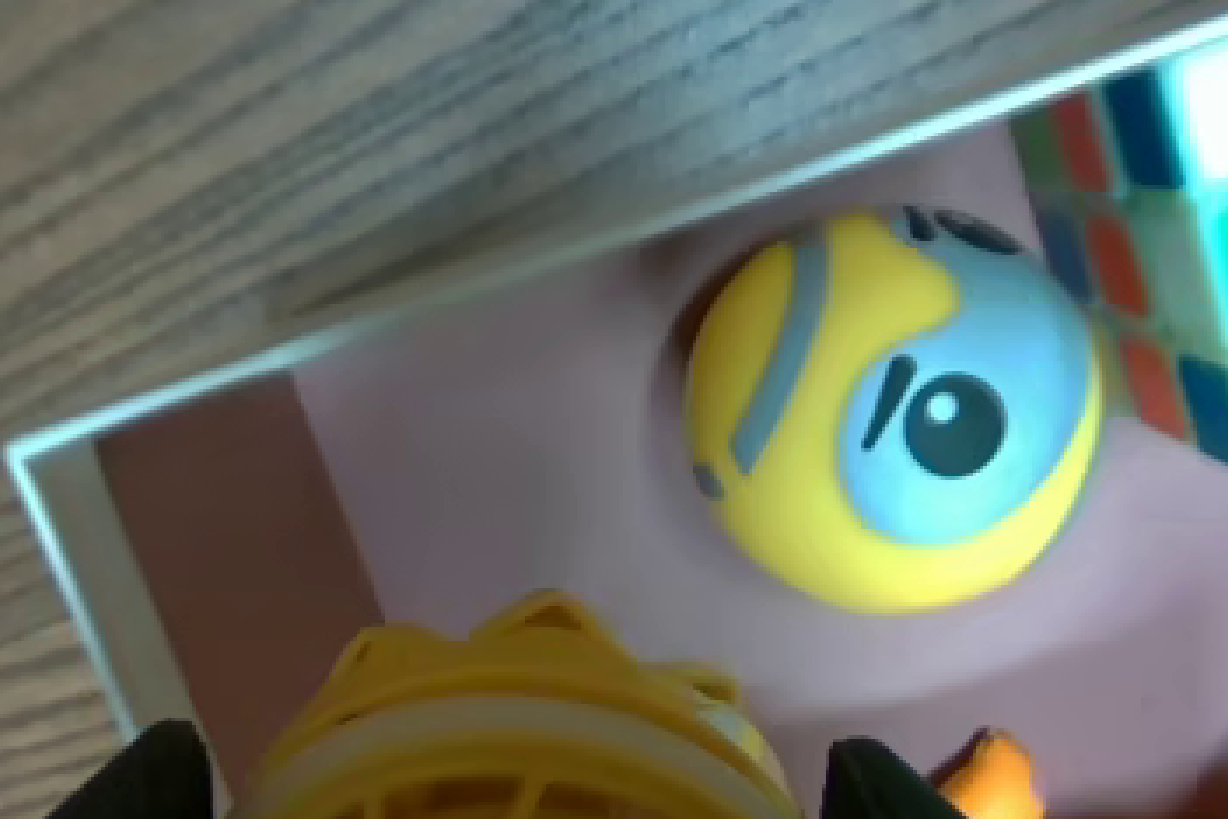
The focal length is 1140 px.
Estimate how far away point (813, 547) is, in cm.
14.9
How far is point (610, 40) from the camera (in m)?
0.191
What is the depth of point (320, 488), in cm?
20.3
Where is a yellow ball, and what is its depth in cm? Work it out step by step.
Location: (893, 376)
Endpoints: (689, 439), (1098, 381)
Size in pixels = √((1098 - 689)² + (439 - 381)²) = 413 px
Physical size ≈ 5.3 cm
Distance from the camera = focal length × physical size / size in pixels = 1140 × 5.3 / 413 = 14.6 cm
